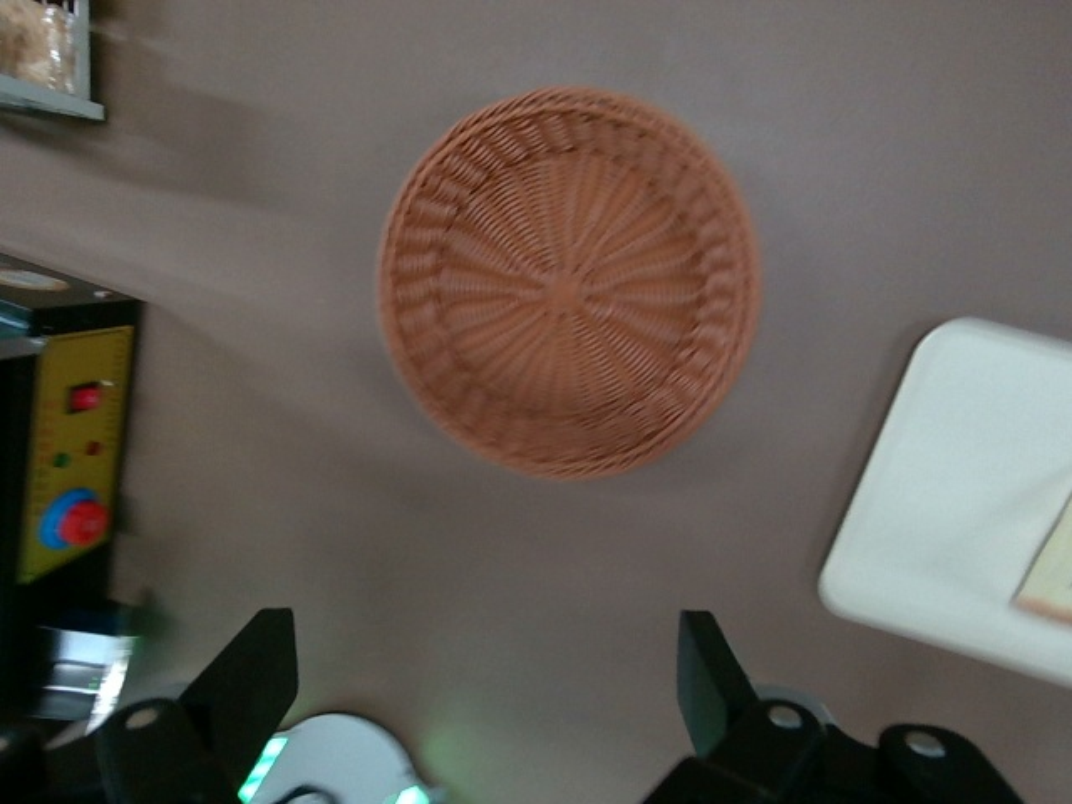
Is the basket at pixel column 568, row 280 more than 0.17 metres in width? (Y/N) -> Y
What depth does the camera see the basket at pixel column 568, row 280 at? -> 0.54 metres
